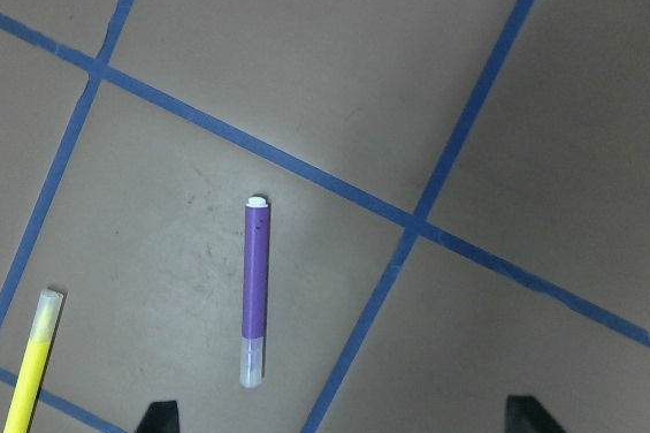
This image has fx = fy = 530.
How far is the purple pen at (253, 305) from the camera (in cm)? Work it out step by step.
Real size ≈ 13.6 cm
Edges: (251, 387), (258, 197)
Size in the image = √((258 − 251)² + (387 − 197)²) = 190 px
Distance from the camera = focal length × real size ÷ size in the image = 530 × 13.6 ÷ 190 = 37.9 cm
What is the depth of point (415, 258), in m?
0.369
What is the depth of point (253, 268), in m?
0.367
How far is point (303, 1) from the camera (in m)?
0.352
